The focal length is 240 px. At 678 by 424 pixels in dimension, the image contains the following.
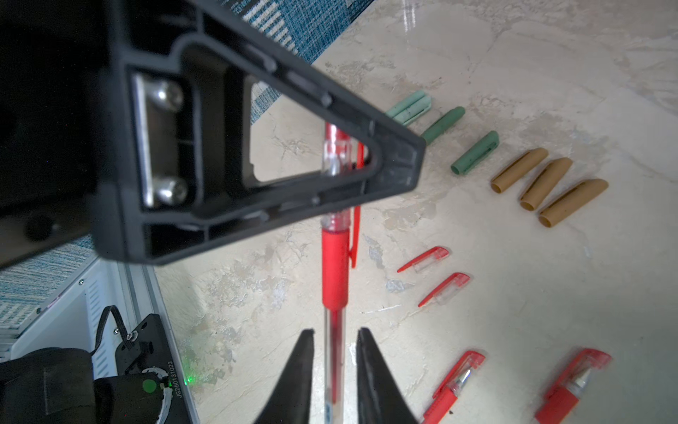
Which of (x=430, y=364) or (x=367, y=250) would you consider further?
(x=367, y=250)

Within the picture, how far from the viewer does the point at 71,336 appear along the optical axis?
0.379 metres

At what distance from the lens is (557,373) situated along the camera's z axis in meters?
0.179

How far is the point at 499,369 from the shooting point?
191 mm

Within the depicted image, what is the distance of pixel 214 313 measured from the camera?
1.006 feet

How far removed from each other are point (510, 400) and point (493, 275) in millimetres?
89

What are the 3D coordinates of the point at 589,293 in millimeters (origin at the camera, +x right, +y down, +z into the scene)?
(204, 63, 191)

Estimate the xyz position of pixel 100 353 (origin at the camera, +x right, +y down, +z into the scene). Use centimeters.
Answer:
(-33.7, 19.4, 34.2)

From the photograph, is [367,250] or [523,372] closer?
[523,372]

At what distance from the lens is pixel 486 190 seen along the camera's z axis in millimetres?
250

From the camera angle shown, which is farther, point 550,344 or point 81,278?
point 81,278

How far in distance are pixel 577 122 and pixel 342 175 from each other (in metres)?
0.310

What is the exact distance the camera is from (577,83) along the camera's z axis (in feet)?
0.855

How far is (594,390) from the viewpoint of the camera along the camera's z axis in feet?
0.556

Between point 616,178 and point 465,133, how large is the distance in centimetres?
13.4

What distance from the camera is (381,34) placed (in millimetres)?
412

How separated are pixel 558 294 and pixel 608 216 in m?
0.079

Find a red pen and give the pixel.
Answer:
(334, 271)
